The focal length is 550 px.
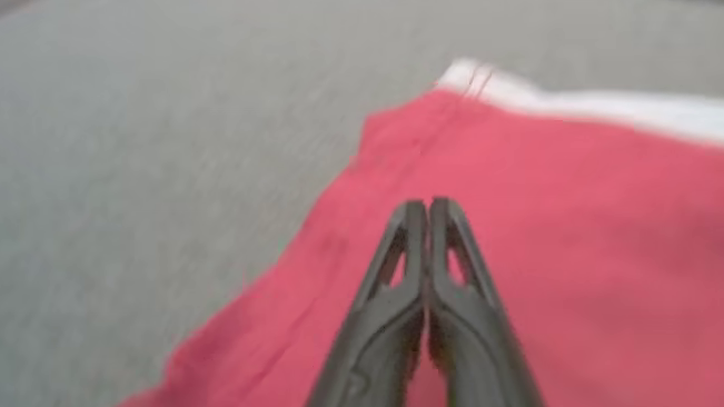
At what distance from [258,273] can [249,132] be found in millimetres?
78

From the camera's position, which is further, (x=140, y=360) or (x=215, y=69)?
(x=215, y=69)

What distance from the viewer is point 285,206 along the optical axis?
198 millimetres

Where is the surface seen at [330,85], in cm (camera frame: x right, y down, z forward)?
(-1.4, -5.4, 24.9)

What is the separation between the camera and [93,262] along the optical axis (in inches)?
8.02

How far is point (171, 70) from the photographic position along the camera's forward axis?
0.969ft

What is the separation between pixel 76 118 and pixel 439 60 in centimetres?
18.0

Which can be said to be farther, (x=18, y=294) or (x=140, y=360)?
(x=18, y=294)

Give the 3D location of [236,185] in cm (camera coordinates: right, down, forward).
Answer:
(-4.7, -0.7, 21.3)

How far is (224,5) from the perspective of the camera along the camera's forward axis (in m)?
0.353

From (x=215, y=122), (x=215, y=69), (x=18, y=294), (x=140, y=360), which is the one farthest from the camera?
(x=215, y=69)

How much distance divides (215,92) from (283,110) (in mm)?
45

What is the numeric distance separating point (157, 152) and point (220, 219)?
60 mm

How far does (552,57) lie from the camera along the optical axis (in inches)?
9.13

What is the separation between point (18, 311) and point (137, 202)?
53 mm

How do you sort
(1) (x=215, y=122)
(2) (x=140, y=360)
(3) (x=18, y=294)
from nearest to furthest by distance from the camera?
(2) (x=140, y=360) < (3) (x=18, y=294) < (1) (x=215, y=122)

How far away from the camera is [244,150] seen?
0.228 m

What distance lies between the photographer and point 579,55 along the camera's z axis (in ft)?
0.754

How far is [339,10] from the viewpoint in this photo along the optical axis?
0.313 metres

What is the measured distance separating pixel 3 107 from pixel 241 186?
184mm

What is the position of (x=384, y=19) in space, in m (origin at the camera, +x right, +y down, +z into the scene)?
(0.012, -0.100, 0.293)

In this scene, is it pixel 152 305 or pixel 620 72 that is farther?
pixel 620 72

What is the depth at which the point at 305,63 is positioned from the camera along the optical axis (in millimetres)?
270
